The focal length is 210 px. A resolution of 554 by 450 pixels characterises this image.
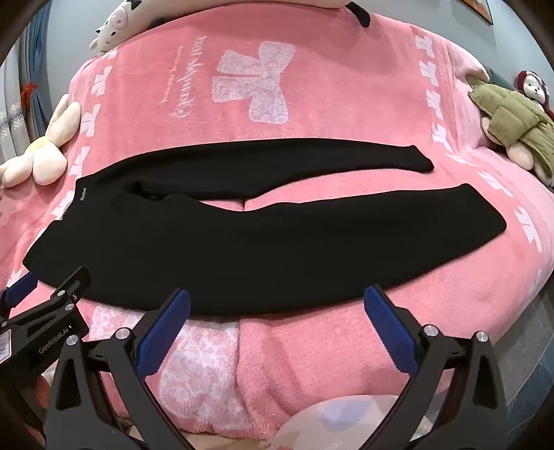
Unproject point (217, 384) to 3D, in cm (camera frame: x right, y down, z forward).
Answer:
(-4.6, 12.3, 13.1)

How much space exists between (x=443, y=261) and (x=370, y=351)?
0.12 m

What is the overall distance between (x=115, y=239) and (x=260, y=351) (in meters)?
0.26

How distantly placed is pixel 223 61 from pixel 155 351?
0.62 metres

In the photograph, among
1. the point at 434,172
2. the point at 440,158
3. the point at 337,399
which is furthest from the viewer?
the point at 440,158

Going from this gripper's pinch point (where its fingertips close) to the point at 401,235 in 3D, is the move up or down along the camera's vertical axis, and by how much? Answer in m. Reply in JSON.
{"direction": "up", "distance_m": 0.028}

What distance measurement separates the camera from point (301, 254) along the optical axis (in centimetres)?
20.8

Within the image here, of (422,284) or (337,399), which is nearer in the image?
(337,399)

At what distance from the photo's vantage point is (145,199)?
317mm

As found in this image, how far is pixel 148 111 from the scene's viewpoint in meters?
0.43

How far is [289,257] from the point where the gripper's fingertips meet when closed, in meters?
0.08

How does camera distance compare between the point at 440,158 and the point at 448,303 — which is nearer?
the point at 448,303

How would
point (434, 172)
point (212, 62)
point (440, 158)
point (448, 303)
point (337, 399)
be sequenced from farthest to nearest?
point (212, 62)
point (440, 158)
point (434, 172)
point (448, 303)
point (337, 399)

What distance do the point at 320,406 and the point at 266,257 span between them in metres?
0.15

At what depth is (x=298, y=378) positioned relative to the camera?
12.8 cm

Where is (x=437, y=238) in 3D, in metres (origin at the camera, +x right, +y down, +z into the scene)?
(0.176, 0.012, 0.185)

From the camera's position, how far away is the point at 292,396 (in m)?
0.12

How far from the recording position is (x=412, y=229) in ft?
0.65

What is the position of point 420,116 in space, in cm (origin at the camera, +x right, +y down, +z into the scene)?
(42.6, -32.7, 46.5)

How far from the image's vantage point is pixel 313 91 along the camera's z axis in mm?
452

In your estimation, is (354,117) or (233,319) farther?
(354,117)

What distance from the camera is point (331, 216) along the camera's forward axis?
0.775 ft

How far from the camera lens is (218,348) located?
156 mm

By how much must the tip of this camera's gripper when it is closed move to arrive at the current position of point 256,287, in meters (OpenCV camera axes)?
(-0.019, 0.017, 0.057)

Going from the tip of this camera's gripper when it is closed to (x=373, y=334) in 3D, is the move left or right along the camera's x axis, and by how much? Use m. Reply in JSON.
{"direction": "right", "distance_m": 0.072}

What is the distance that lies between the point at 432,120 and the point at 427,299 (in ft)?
2.03
